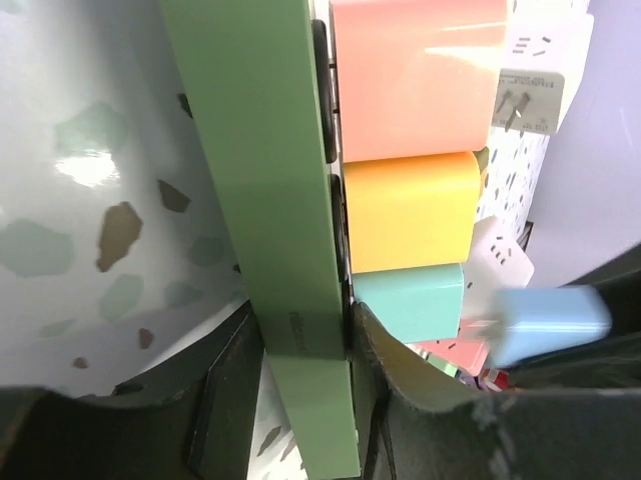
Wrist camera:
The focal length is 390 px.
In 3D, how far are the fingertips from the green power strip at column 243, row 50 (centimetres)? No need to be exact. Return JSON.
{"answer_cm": 9}
